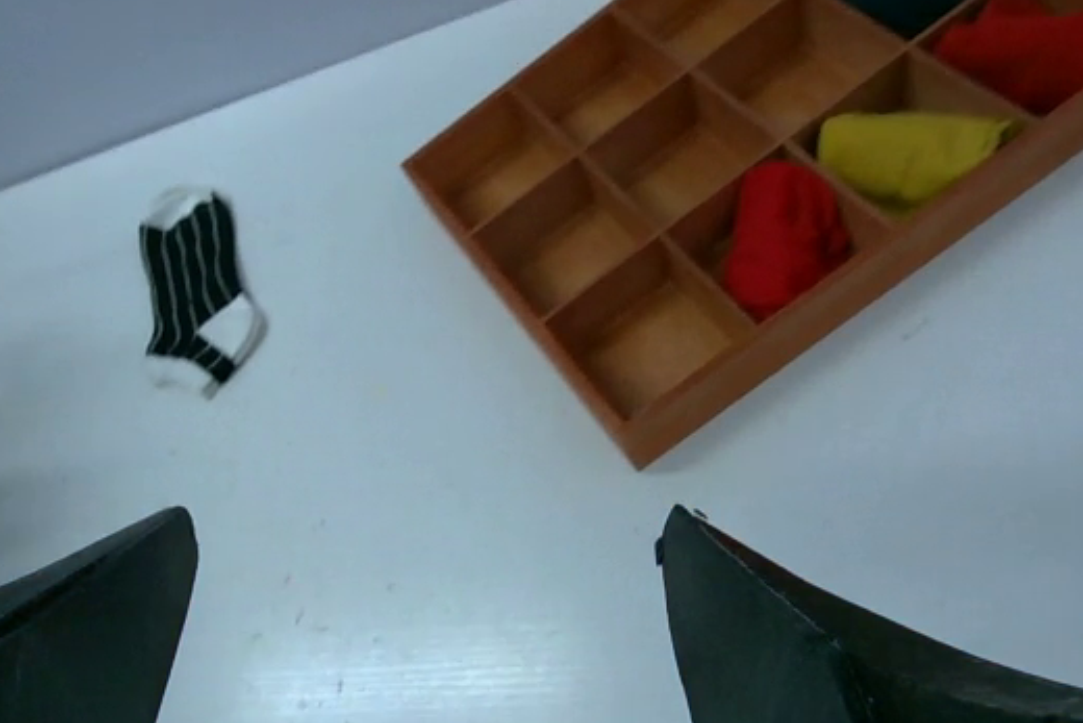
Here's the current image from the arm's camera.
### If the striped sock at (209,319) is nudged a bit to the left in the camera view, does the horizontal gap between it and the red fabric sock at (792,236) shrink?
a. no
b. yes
a

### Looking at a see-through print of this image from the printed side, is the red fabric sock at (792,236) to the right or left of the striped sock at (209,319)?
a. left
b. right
b

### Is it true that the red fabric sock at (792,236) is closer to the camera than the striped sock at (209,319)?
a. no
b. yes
b

